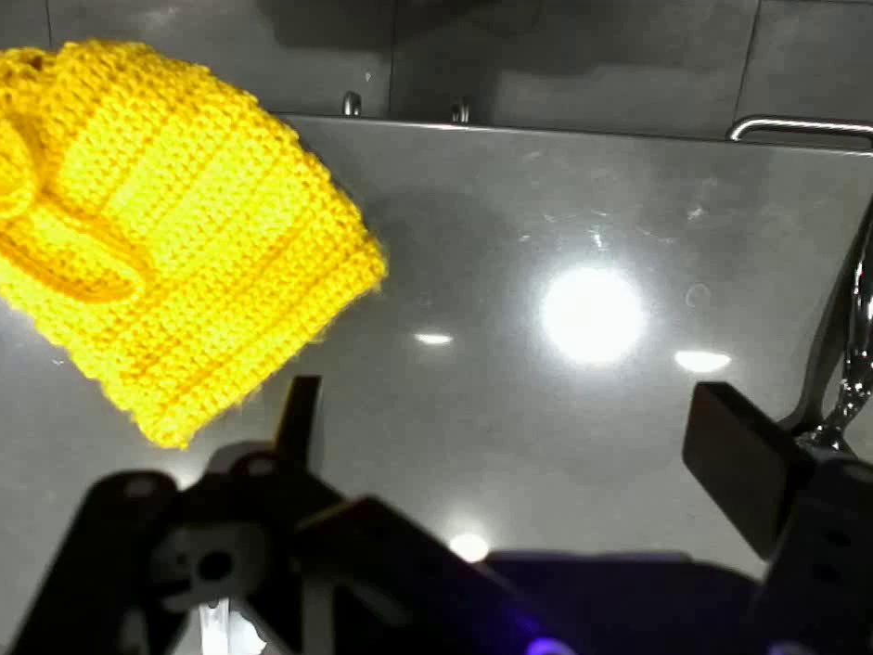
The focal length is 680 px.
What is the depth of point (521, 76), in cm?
119.7
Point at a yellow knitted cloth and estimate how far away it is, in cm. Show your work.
Position in the image: (160, 223)
Opposite edges: (14, 308), (205, 69)
Span in the image = √((205 − 14)² + (308 − 69)²) = 306 px
Real span ≈ 15.9 cm
Depth = focal length × real span / span in the image = 680 × 15.9 / 306 = 35.3 cm
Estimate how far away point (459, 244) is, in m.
0.363
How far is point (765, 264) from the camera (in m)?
0.359
